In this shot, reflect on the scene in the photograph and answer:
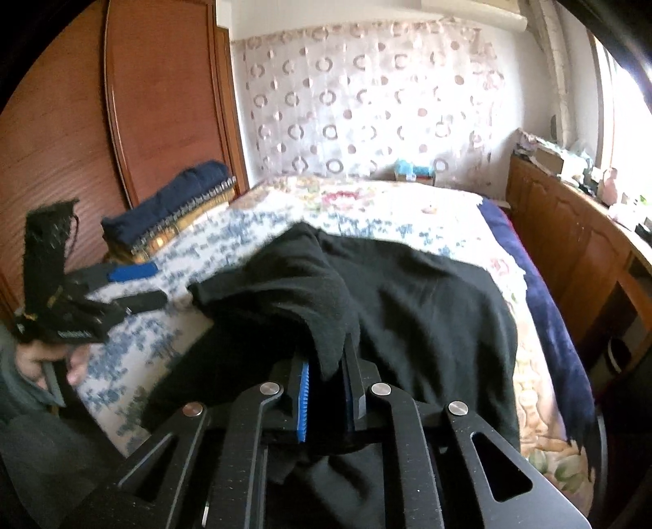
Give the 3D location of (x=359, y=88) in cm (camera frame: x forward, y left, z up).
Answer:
(156.4, -26.2, 145.1)

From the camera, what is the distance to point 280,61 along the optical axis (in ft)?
4.930

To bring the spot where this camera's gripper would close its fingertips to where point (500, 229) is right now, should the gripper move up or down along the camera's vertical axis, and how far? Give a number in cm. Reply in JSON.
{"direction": "up", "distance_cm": 25.5}

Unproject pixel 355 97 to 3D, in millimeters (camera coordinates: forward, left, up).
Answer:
(1620, -229, 1394)

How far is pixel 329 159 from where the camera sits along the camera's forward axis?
1995 mm

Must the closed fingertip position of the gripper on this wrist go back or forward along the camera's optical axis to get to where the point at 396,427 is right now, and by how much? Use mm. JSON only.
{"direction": "back", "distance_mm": 67}

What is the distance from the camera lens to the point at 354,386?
82 millimetres

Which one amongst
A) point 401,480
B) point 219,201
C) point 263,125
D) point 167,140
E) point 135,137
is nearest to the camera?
point 401,480

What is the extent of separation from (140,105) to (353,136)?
160.6cm

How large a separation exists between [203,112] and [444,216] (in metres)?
1.272

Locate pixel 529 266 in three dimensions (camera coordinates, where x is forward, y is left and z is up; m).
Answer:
(0.731, -0.760, 0.040)

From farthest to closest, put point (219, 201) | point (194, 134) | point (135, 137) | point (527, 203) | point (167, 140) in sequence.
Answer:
1. point (527, 203)
2. point (194, 134)
3. point (167, 140)
4. point (135, 137)
5. point (219, 201)

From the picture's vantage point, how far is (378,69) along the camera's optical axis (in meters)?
1.428

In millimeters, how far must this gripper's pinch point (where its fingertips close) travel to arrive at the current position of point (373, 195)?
1273

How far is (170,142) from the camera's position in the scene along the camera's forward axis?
0.837 meters

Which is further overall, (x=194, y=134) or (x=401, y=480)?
(x=194, y=134)

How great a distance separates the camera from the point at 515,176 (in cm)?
148.0

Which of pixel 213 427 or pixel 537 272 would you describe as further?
pixel 537 272

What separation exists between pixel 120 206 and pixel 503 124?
245.3 centimetres

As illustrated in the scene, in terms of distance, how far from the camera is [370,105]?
1.635 meters

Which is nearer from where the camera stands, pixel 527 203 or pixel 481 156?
pixel 527 203

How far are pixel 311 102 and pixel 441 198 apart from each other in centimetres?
131.1

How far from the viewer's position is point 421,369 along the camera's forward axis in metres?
0.146

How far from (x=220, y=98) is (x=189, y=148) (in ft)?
1.228

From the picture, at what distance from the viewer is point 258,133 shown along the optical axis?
76.83 inches

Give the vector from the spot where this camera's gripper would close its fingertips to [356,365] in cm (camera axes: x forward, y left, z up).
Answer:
(-3.4, -1.1, 0.2)

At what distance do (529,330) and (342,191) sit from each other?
115.6 cm
